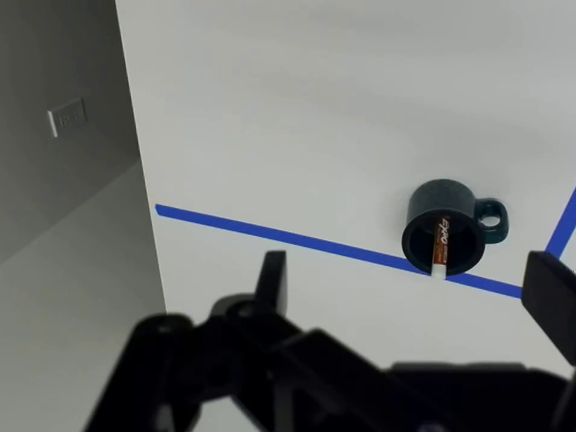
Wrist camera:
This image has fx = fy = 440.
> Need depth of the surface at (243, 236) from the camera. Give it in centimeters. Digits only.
75
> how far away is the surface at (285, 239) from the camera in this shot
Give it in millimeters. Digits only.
727
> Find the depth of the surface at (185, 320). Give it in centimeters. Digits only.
11
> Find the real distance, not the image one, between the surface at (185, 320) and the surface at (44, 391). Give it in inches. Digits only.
46
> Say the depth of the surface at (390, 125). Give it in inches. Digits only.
23
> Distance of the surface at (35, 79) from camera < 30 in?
No.
